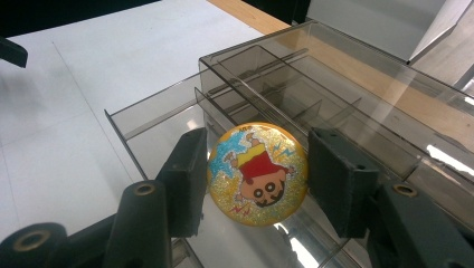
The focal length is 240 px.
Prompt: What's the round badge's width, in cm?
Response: The width of the round badge is 3.7 cm.

